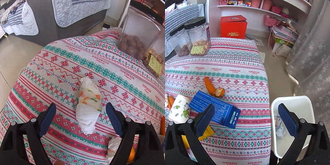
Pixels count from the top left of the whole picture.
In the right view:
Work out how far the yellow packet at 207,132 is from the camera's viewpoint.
15.7 cm
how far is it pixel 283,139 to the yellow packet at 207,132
44.3 cm
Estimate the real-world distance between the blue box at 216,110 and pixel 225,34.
74.2 cm
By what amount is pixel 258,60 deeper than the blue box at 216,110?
16.2 cm
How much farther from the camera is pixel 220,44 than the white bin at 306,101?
6.7 cm
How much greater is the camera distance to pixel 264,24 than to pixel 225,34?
21.9 cm
